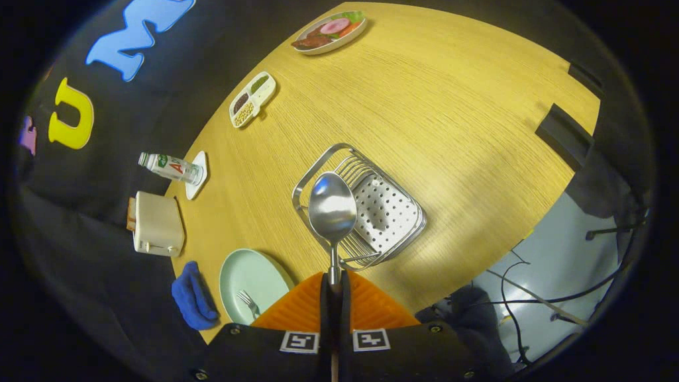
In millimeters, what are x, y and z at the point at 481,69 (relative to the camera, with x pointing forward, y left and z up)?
(192, -185, 179)

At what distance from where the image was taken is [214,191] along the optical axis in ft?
1.422

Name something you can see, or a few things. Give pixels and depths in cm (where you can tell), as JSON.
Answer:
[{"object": "fork", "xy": [249, 303], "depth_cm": 30.2}, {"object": "wire cutlery holder", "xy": [394, 217]}, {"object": "table", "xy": [437, 114], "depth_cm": 22.2}, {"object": "plate", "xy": [245, 270], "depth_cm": 31.9}, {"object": "spoon", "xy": [332, 207]}]

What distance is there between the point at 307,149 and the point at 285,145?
0.051m

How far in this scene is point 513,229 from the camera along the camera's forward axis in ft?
0.525

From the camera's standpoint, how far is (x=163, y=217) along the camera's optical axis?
441 mm

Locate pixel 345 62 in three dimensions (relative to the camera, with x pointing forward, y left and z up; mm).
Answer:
(313, -11, 254)

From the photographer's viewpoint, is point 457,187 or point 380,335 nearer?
point 380,335

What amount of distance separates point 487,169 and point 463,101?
0.321ft

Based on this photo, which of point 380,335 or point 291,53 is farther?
point 291,53

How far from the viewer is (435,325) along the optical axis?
2.47 inches

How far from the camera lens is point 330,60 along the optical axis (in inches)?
13.14

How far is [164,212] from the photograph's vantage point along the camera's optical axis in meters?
0.456

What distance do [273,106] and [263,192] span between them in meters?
0.204

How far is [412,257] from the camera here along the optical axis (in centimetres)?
20.9

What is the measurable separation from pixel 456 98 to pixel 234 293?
19.10 inches

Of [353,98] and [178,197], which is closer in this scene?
[353,98]

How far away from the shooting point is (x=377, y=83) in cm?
27.4
